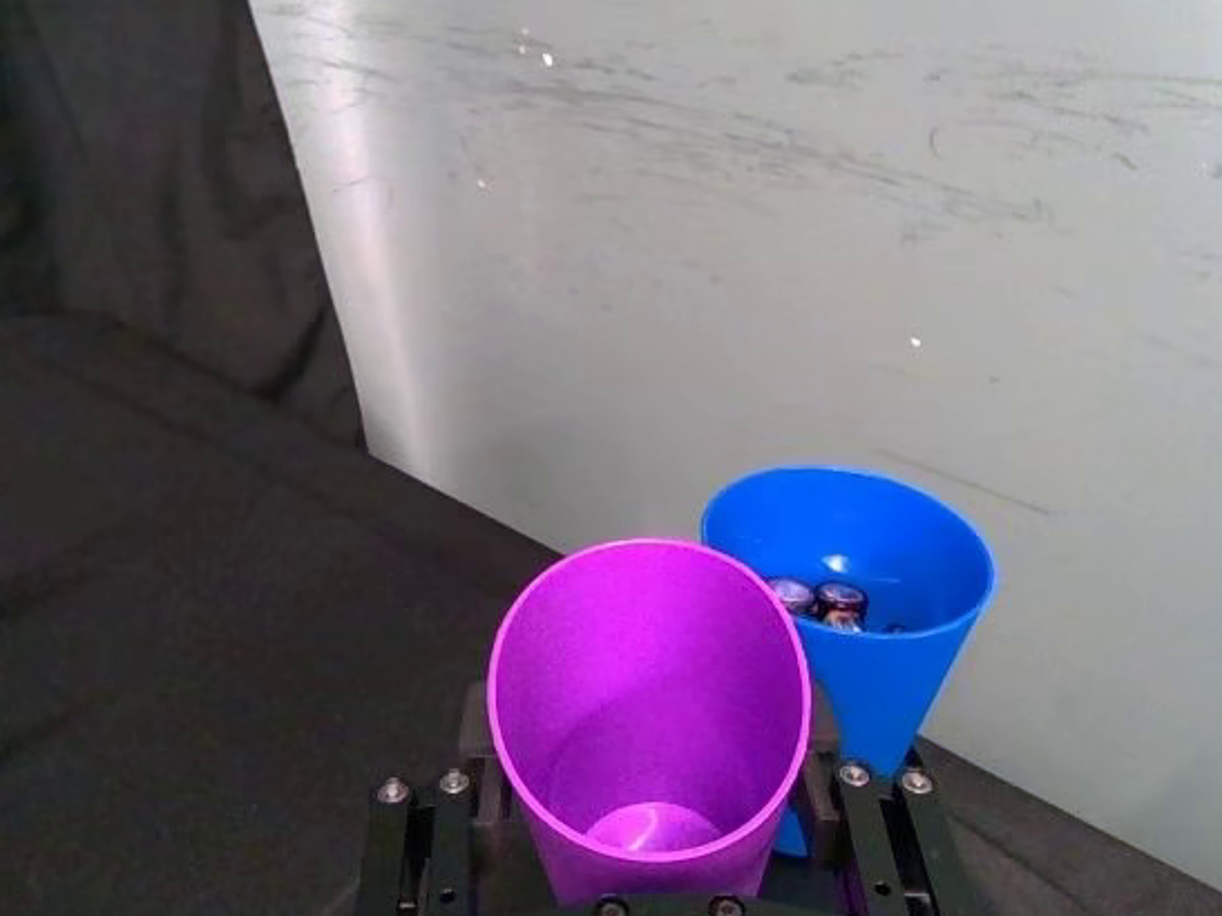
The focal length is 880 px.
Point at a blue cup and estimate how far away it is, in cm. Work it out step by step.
Pixel: (814, 523)
Edges: (795, 468), (940, 688)
Size in pixels = √((940 - 795)² + (688 - 468)²) = 263 px
Physical size ≈ 6.4 cm
Depth = focal length × physical size / size in pixels = 880 × 6.4 / 263 = 21.4 cm
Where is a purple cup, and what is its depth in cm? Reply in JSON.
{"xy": [651, 691], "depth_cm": 17.5}
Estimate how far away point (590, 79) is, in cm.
65.9
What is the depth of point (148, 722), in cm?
37.3
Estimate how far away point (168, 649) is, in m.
0.409
